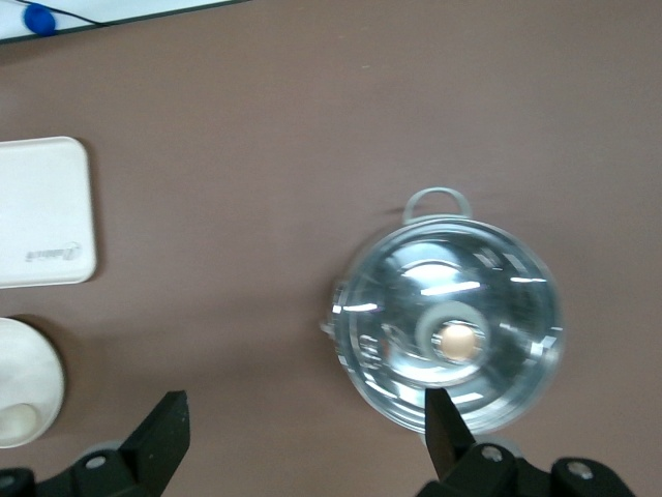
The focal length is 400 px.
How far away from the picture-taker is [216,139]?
584mm

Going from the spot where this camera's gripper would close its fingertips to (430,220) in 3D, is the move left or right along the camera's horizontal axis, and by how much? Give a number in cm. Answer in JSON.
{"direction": "right", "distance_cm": 12.1}

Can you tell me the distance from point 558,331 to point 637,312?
197 millimetres

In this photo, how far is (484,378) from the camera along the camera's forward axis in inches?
19.51

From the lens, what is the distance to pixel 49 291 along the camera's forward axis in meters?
0.612

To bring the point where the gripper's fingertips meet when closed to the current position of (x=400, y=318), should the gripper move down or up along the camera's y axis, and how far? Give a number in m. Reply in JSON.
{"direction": "down", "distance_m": 0.030}

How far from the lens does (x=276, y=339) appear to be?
0.589m

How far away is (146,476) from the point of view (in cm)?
11.5

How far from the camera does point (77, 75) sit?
596 mm

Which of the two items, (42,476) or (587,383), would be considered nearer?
(587,383)

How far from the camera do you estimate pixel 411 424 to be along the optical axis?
456mm

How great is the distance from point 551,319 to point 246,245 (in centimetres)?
40.7

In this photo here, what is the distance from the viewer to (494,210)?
0.559 meters

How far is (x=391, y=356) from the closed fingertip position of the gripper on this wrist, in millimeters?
361

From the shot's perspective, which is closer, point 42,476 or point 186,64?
point 186,64

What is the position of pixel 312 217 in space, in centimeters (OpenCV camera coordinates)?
(-3.0, -4.6, 57.8)

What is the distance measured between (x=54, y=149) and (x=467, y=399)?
26.83 inches

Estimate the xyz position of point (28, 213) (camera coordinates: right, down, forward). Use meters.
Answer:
(-0.465, -0.055, 0.604)

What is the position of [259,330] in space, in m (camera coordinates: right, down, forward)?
(-0.110, 0.119, 0.590)

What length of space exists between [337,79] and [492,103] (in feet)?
0.719

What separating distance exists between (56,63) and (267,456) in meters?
0.670

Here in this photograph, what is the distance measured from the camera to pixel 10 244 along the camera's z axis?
60.9 cm

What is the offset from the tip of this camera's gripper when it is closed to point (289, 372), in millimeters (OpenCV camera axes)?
(-55, 120, 426)

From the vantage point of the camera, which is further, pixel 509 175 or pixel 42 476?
pixel 42 476

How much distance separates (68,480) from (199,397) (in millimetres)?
547
